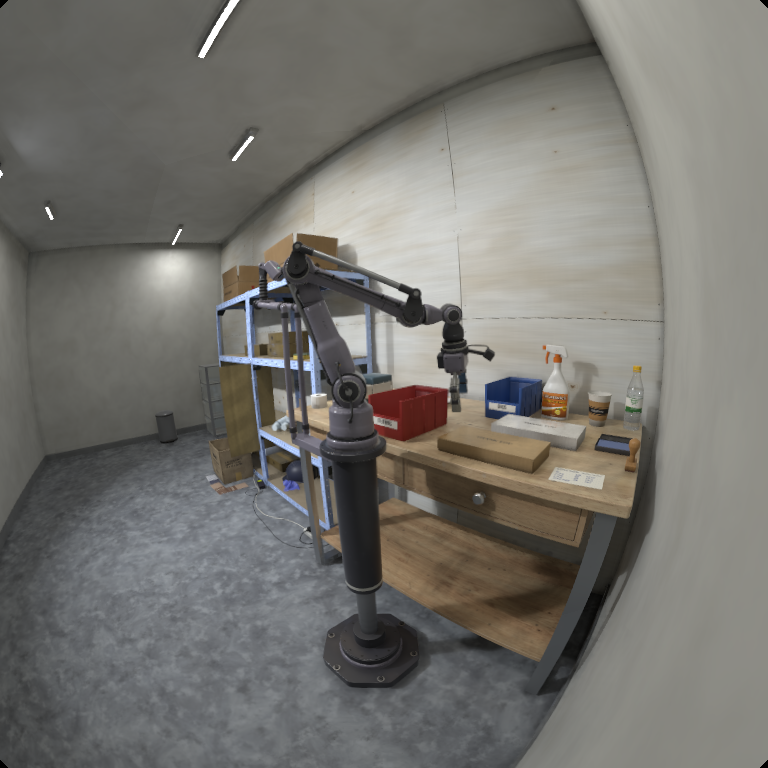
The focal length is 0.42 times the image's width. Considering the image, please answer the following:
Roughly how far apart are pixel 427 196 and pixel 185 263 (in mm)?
3555

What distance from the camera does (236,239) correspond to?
3.371m

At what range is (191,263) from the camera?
11.700 feet

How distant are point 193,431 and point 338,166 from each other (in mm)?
3671

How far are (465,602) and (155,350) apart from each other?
4.181 m

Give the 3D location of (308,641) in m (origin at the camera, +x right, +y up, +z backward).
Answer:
(-0.304, -1.038, -0.992)

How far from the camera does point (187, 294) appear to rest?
3.598m

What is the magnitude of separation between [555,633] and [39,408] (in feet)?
16.026

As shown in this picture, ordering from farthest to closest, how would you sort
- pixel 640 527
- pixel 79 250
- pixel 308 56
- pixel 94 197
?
pixel 79 250, pixel 94 197, pixel 308 56, pixel 640 527

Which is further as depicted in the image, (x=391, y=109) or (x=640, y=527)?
(x=391, y=109)

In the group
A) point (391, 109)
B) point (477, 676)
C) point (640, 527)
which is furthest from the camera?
point (391, 109)

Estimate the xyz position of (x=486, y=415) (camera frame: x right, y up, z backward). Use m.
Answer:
(0.377, -0.116, -1.148)

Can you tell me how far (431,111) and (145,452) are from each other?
13.558ft

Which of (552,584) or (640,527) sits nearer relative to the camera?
(640,527)

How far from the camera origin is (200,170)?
1.839 m

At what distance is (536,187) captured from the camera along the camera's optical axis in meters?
1.066

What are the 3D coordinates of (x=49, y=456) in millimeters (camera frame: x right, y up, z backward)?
(-4082, -885, -2357)

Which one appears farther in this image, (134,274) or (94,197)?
(134,274)

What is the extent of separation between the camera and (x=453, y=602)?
0.998m

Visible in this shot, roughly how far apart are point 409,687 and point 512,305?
5.049 feet

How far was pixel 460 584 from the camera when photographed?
1.092 metres

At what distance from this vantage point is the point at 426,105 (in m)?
1.336

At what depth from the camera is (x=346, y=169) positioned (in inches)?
72.85
